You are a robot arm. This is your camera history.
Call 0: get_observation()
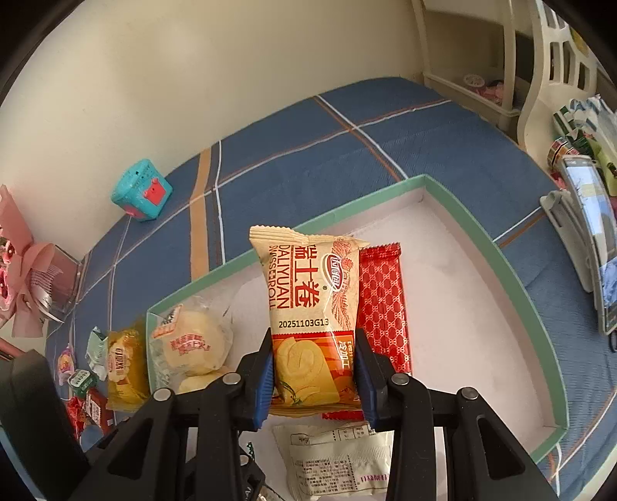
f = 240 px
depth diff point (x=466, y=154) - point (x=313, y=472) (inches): 3.8
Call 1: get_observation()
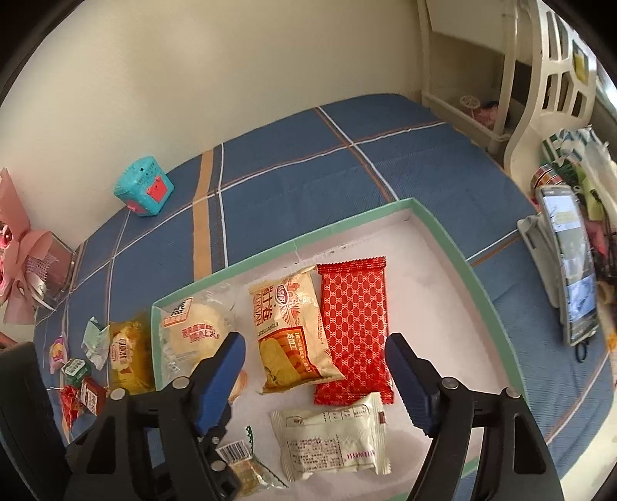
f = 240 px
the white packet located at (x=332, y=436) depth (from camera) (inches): 5.4
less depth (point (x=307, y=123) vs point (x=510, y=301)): point (x=510, y=301)
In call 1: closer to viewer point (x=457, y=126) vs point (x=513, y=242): point (x=513, y=242)
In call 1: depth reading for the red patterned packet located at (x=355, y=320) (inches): 7.2
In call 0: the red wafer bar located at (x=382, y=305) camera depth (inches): 6.0
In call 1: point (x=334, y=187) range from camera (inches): 10.6
